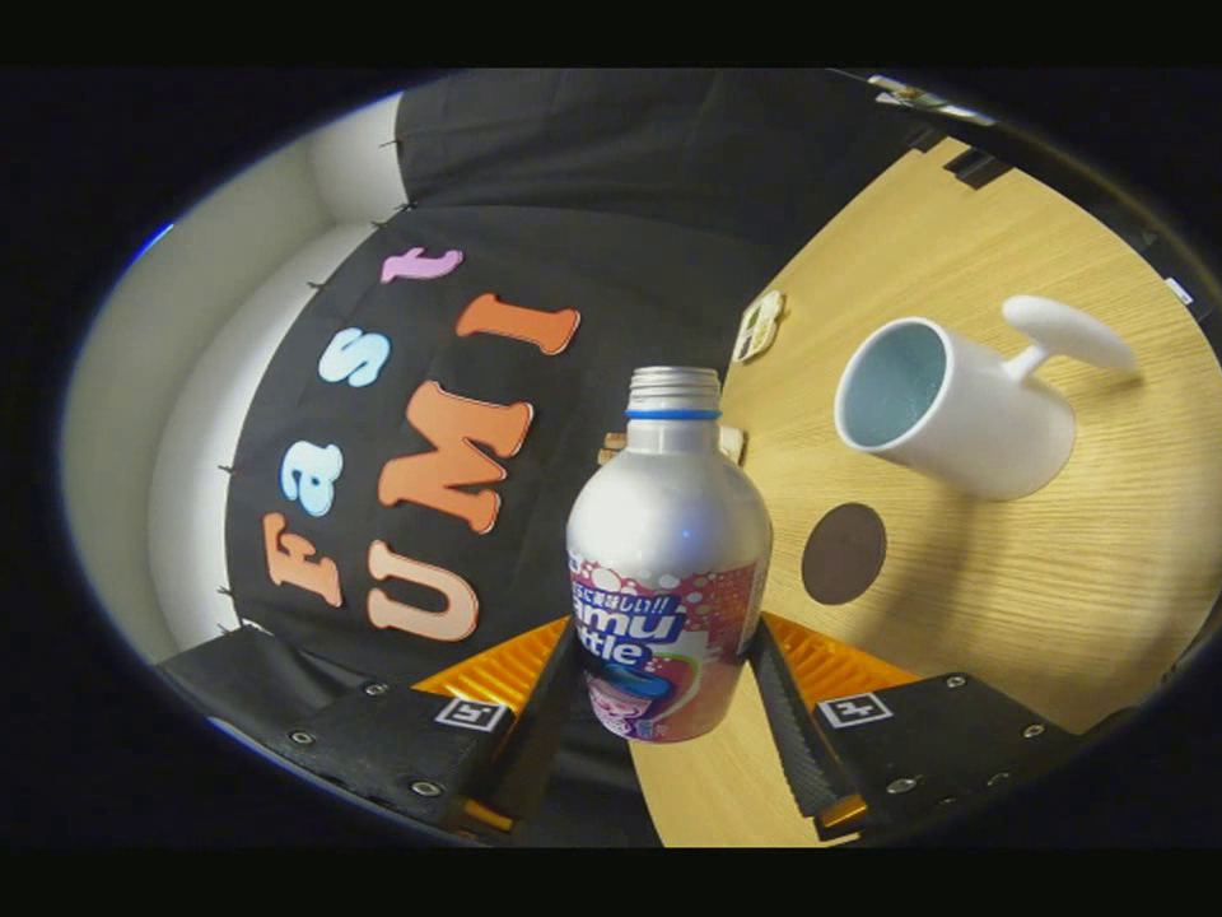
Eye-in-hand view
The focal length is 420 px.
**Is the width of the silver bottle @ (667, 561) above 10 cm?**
No

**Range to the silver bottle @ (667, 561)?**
9.9 cm

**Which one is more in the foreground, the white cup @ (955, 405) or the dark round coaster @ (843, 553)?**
The white cup

